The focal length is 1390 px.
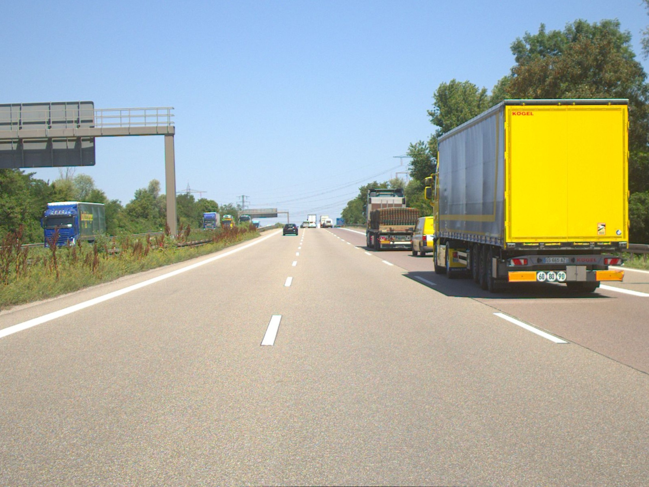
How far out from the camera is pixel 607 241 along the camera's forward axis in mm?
27375

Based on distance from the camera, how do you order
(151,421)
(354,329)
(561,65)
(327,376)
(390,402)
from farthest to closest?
(561,65) → (354,329) → (327,376) → (390,402) → (151,421)

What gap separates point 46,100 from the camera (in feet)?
252

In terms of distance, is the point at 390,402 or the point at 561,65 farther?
the point at 561,65

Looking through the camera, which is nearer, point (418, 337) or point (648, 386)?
point (648, 386)

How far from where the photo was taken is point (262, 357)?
635 inches

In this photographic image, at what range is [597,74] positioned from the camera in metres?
69.6

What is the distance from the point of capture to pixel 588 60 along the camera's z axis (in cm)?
6838

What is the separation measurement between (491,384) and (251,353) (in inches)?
165

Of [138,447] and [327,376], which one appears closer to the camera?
[138,447]

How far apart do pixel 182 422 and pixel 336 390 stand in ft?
7.88

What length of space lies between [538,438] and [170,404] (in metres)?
3.49

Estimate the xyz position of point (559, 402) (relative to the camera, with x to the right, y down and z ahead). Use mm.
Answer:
(2039, 1373, 12041)

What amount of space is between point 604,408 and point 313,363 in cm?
459

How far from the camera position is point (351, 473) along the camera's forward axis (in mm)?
8622

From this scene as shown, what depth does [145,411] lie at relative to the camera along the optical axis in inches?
454

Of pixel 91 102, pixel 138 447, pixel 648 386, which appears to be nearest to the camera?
pixel 138 447

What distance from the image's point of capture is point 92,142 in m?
76.6

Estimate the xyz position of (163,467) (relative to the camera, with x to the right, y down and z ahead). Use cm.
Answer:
(-102, 141, 881)

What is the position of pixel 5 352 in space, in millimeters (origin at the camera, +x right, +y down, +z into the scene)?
(-3956, 1335, 17294)

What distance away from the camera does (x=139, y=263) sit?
4697 centimetres

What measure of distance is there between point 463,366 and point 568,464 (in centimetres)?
620

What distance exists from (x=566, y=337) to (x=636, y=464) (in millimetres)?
9963
